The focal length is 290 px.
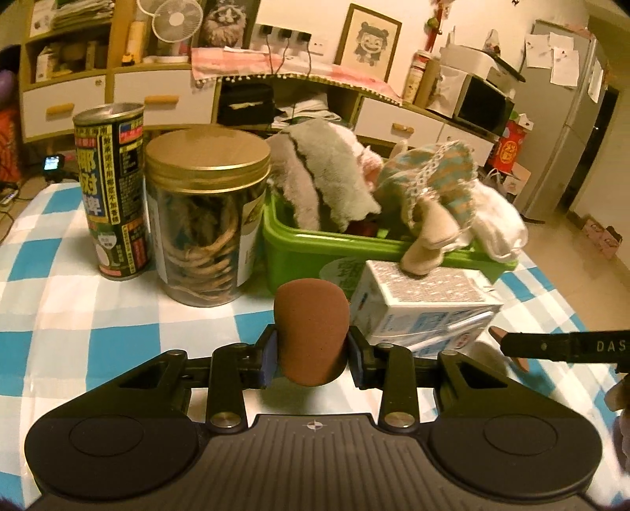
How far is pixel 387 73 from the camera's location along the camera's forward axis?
119.7 cm

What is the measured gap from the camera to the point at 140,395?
6.2cm

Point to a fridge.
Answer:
[558, 130]

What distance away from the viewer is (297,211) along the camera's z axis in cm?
20.4

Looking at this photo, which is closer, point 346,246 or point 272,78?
point 346,246

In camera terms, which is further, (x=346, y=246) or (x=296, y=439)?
(x=346, y=246)

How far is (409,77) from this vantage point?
123.6cm

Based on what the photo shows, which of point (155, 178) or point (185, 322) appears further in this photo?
point (185, 322)

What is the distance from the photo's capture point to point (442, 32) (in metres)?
1.074

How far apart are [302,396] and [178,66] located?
3.257ft

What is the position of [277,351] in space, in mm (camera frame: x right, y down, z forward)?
(-16, 39, 128)

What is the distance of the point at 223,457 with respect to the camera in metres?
0.047

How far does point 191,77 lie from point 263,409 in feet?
3.216

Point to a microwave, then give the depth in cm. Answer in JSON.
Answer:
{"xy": [482, 104], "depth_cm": 112.1}

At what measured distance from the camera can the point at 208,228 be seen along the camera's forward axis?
16.1 centimetres

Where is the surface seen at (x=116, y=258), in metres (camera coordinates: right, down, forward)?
(-0.149, -0.005, 0.187)

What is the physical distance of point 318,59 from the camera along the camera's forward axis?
1017mm

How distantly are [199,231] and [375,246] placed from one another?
0.111 m

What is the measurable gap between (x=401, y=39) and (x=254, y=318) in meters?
1.527
